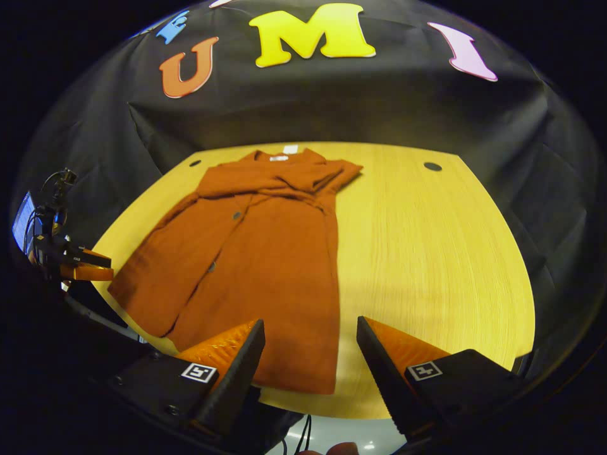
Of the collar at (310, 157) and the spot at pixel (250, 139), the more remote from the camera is the spot at pixel (250, 139).
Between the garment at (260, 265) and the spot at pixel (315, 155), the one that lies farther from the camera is the spot at pixel (315, 155).
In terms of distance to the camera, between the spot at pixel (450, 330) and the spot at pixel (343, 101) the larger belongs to the spot at pixel (343, 101).
